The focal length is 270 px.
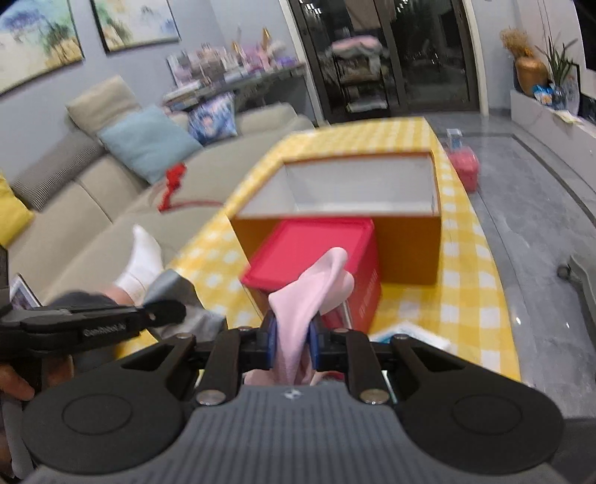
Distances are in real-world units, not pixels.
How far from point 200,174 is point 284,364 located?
1.06 metres

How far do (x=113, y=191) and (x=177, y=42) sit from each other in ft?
4.88

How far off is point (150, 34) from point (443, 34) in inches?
100.18

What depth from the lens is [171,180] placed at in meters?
1.03

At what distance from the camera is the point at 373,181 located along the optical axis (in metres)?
0.50

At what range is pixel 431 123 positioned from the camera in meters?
2.03

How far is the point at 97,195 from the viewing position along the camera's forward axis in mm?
1009

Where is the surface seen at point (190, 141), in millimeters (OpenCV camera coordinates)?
(-550, -591, 1347)

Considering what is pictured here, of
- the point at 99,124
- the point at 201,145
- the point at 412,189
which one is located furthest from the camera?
the point at 201,145

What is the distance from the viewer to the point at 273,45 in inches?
84.18

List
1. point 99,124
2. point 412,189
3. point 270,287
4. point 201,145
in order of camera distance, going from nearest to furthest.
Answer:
point 270,287
point 412,189
point 99,124
point 201,145

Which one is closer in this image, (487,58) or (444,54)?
(487,58)

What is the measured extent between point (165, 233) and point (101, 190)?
638 mm

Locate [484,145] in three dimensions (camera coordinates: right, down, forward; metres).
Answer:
(1.322, -0.733, 1.495)

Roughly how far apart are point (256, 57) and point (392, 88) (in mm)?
1334

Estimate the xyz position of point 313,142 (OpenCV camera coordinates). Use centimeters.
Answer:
(7.5, -39.8, 96.4)

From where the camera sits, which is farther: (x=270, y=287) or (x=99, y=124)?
(x=99, y=124)

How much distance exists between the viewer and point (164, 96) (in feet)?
5.24

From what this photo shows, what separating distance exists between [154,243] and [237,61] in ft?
7.00

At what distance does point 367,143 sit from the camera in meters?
0.82

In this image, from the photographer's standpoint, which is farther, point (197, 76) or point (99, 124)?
point (197, 76)

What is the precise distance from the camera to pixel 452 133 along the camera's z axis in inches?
40.30

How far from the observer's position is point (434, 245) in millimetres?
304
